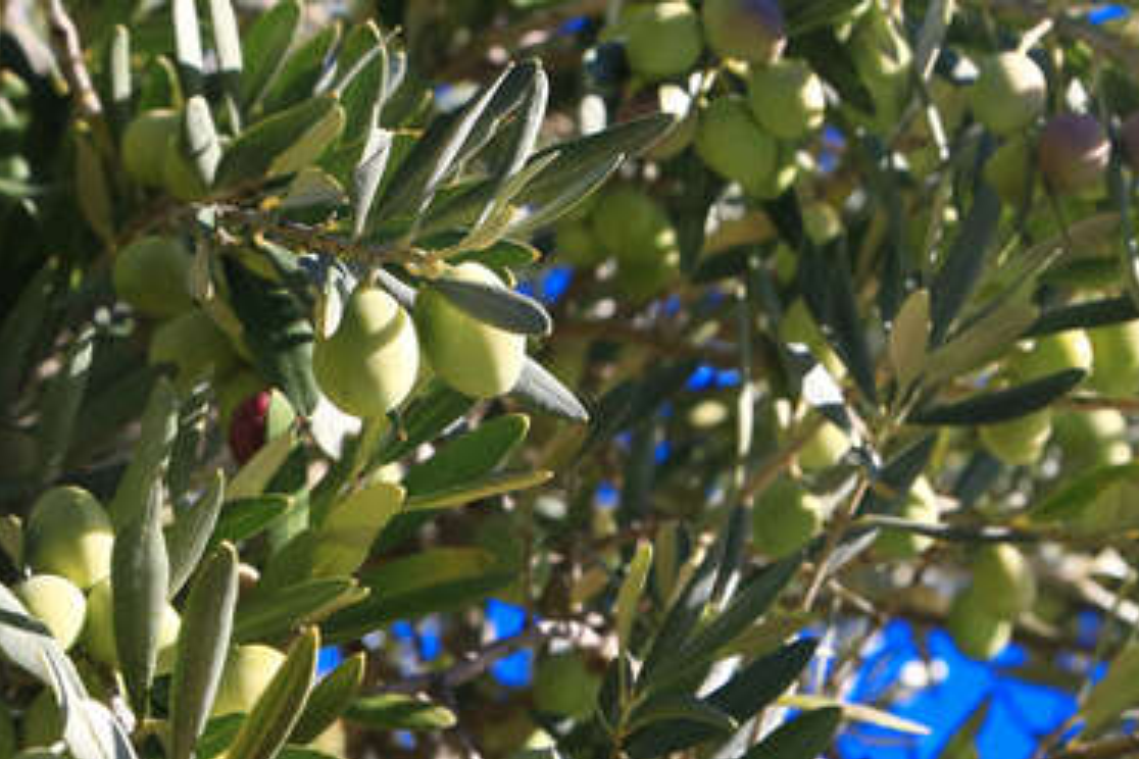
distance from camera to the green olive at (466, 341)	23.5 inches
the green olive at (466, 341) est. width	0.6 inches
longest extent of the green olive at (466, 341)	0.9 inches
